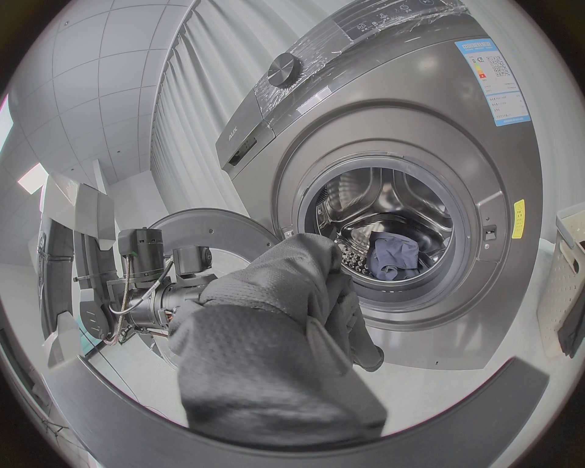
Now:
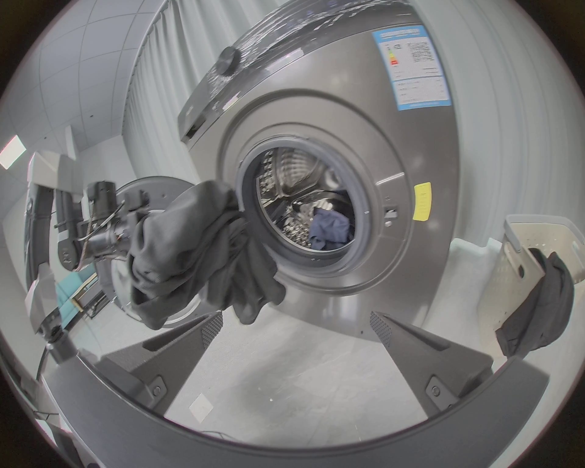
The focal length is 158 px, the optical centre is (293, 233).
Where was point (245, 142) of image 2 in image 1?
[311, 165]
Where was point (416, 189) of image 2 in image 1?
[515, 207]
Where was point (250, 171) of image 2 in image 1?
[315, 199]
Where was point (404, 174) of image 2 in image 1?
[502, 192]
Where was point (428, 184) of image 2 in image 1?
[522, 201]
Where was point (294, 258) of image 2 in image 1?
[365, 293]
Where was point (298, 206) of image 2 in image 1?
[349, 231]
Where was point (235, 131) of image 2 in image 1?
[297, 152]
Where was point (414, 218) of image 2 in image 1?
[512, 237]
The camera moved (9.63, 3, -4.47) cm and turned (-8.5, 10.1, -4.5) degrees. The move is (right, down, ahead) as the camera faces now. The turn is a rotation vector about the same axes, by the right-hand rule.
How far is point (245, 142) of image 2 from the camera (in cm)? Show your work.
Same point in image 1: (311, 165)
Lens distortion: too large to triangulate
Estimated depth ~ 29.0 cm
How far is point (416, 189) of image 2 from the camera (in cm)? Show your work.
Same point in image 1: (515, 207)
Lens distortion: too large to triangulate
Estimated depth ~ 17.6 cm
